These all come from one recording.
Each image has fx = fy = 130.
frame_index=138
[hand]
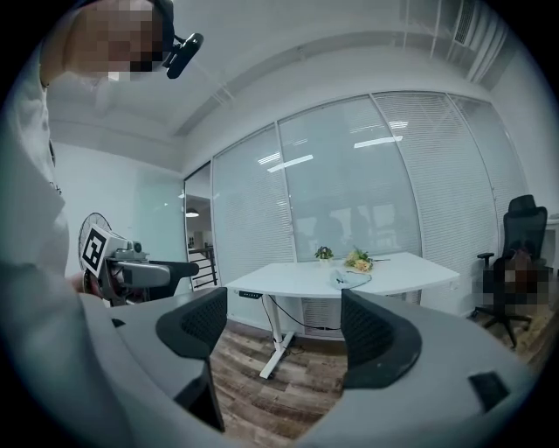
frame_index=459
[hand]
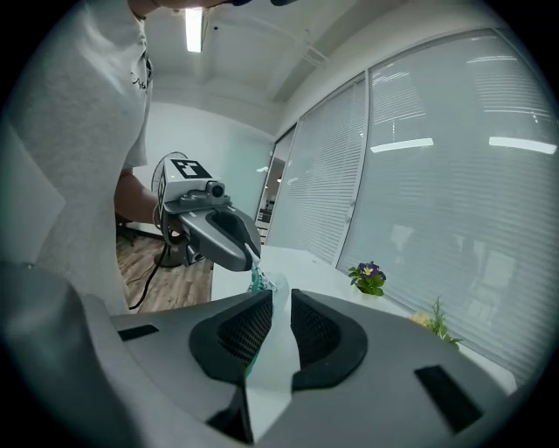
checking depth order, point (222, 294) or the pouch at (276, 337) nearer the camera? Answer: That's the pouch at (276, 337).
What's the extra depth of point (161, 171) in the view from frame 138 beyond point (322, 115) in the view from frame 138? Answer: Just about 0.67m.
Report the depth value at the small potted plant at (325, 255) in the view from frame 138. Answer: The camera is 0.83m from the small potted plant at (325, 255) in the view from frame 138.
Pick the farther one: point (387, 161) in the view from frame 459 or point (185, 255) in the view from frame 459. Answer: Point (387, 161) in the view from frame 459 is further away.
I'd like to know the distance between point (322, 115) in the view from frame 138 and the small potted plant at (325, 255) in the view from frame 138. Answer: Somewhere around 1.34m.
